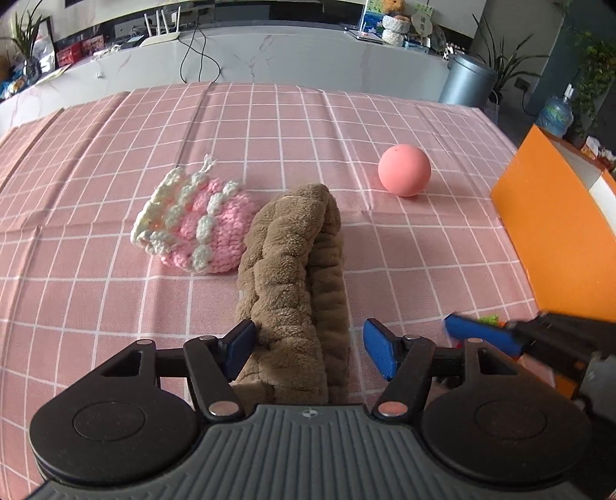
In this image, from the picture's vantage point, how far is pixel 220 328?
18.6 centimetres

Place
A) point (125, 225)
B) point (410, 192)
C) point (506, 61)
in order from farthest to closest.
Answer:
point (506, 61)
point (410, 192)
point (125, 225)

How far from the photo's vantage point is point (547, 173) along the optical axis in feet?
0.666

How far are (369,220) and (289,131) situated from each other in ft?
0.519

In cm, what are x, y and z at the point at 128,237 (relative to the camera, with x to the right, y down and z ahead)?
(-16.0, -1.6, 21.8)

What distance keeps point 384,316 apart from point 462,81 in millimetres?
1395

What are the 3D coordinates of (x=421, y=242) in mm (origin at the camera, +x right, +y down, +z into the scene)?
(102, -12, 247)

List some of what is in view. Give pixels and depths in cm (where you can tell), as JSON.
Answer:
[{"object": "pink-and-cream crochet pouch", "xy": [194, 227], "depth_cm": 19.4}, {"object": "marble counter", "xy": [269, 57], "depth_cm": 109.3}, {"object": "orange box", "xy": [558, 246]}, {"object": "brown plush band", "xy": [296, 277]}, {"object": "worktop", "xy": [423, 250], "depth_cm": 24.3}, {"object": "pink ball", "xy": [404, 170], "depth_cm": 24.7}]

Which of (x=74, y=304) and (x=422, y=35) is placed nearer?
(x=74, y=304)

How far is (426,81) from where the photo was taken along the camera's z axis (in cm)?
122.3

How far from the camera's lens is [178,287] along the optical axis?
199mm

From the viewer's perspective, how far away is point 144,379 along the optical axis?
0.206 ft

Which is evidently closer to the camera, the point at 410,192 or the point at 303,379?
the point at 303,379

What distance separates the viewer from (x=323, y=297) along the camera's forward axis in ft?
0.536

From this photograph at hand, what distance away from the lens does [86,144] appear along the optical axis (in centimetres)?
29.6

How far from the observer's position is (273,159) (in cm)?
29.1

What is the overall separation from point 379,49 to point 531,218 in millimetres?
1276

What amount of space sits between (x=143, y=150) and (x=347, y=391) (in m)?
0.331
